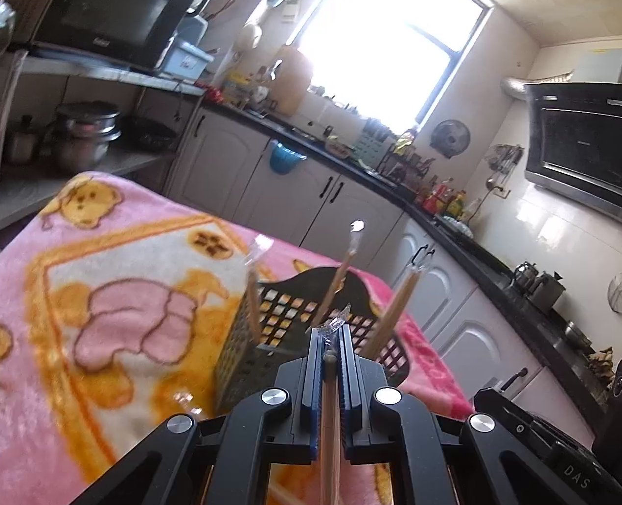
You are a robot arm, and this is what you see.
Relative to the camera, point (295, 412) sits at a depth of 7.5 cm.
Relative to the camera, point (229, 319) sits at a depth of 39.0 cm.
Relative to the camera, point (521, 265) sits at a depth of 108.5 cm.
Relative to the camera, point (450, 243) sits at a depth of 106.4 cm.
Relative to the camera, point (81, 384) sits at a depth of 19.7 cm.
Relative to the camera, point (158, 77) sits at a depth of 91.8 cm.
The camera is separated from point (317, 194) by 157.3 cm.
